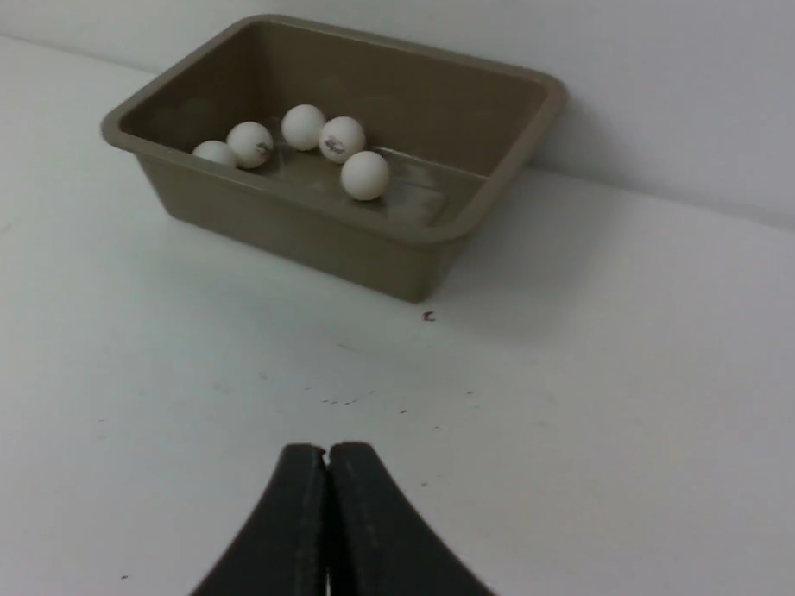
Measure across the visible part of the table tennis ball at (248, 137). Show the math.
Real size ≈ 4.0 cm
Edge pixels: (241, 123), (261, 164)
Apparent size = sqrt((261 - 241)^2 + (164 - 123)^2) = 46 px
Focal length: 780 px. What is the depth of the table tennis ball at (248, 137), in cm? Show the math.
Depth = focal length * real size / apparent size = 780 * 4.0 / 46 = 67.8 cm
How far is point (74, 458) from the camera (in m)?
0.49
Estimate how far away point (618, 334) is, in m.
0.54
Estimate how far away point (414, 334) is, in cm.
55.1
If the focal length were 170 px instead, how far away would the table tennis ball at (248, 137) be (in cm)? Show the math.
Depth = focal length * real size / apparent size = 170 * 4.0 / 46 = 14.8 cm
